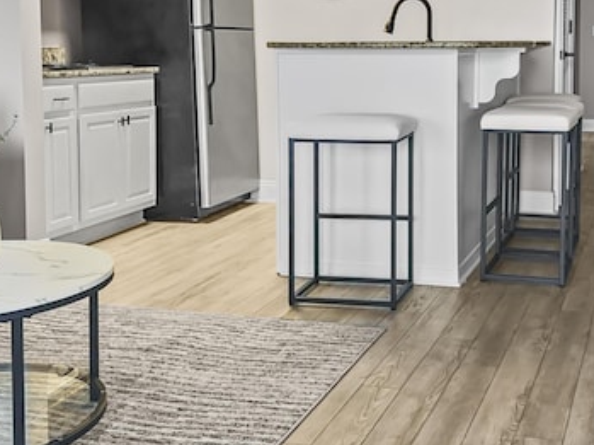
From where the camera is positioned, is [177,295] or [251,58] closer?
[177,295]

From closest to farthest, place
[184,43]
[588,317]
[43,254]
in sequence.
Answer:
[43,254] < [588,317] < [184,43]

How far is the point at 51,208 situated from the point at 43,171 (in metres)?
0.41

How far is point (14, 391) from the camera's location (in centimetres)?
254

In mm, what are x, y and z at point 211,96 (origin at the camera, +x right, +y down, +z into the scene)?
(-496, -734, 6738)

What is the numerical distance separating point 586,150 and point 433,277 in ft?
21.0

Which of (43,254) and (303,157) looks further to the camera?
(303,157)

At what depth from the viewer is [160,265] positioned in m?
5.45

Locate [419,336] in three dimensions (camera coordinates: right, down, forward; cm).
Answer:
(43, 40, 409)

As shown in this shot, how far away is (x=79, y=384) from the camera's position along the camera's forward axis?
3.37 metres

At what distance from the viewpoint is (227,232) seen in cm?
638

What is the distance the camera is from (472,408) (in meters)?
3.29

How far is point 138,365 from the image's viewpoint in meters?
3.68

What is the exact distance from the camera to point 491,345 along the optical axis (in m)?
4.00

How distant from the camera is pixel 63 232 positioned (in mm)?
5637

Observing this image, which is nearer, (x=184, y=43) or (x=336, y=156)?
(x=336, y=156)

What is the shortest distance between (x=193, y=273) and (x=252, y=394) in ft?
6.15

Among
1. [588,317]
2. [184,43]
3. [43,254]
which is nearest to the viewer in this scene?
[43,254]

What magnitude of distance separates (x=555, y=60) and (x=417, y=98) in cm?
246

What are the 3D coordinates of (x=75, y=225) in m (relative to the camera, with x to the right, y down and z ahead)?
(-1.11, 0.02, 5.76)

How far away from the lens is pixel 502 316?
4.41 metres

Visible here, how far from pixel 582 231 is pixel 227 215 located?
6.81 feet

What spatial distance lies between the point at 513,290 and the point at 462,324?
67 cm
